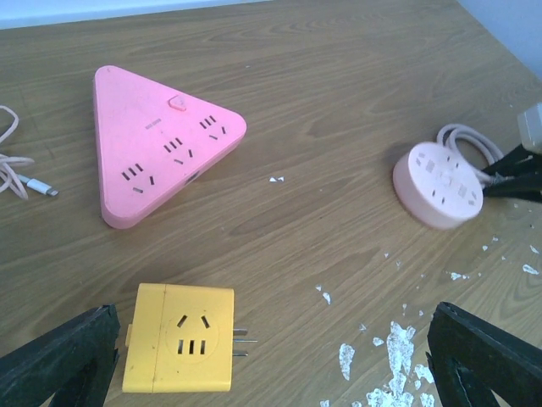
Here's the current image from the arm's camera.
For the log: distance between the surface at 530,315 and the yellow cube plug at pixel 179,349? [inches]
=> Around 14.7 inches.
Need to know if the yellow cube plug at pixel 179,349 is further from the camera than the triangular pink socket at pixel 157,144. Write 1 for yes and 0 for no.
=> 0
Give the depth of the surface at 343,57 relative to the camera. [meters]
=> Around 0.474 meters.
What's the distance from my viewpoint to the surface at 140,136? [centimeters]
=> Around 26.9 centimeters.
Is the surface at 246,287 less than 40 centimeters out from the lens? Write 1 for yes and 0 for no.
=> 1
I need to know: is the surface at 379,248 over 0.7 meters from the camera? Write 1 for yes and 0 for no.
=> 0
